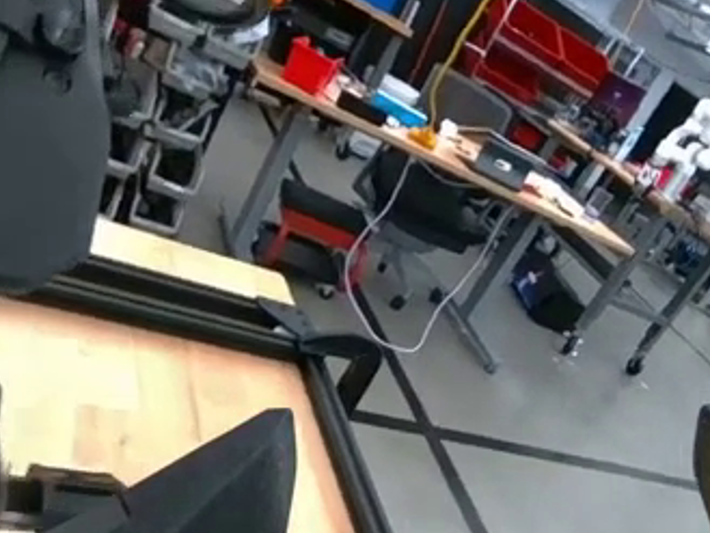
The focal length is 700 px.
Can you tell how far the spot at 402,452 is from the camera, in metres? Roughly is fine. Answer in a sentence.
Relative to the camera, the spot at 402,452 sits at a depth of 2.14 metres.
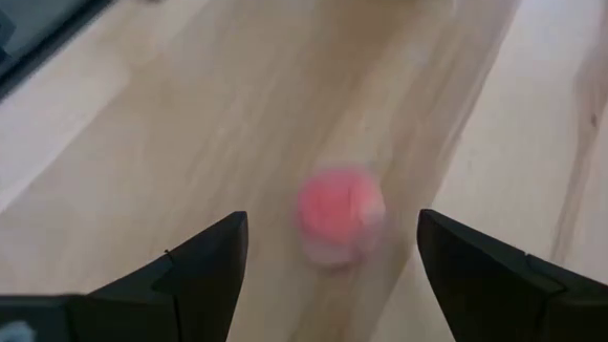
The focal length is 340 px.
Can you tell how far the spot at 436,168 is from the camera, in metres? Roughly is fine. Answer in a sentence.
Relative to the camera, the spot at 436,168 sits at a depth of 0.13 metres.
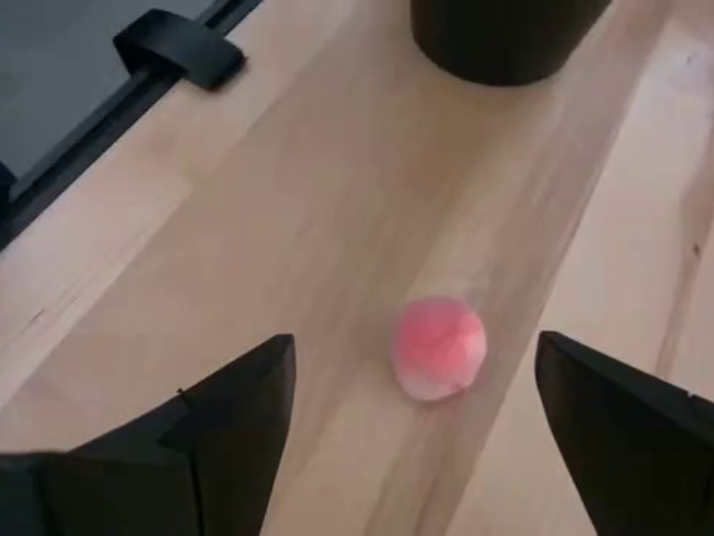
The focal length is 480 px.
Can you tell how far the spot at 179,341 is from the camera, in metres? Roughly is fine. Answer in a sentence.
Relative to the camera, the spot at 179,341 sits at a depth of 0.16 metres.
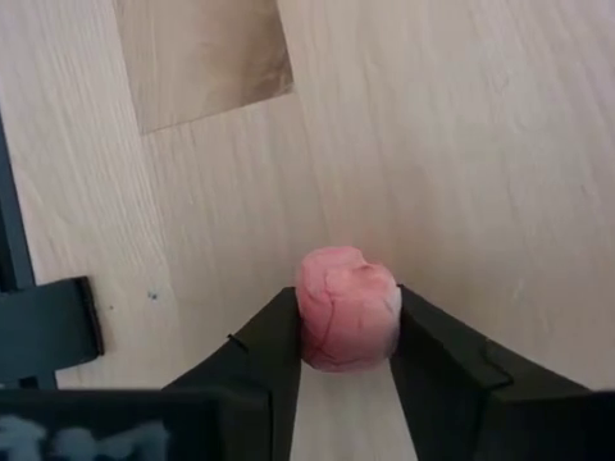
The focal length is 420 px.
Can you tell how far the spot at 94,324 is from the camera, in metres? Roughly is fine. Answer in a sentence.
Relative to the camera, the spot at 94,324 sits at a depth of 0.11 metres.
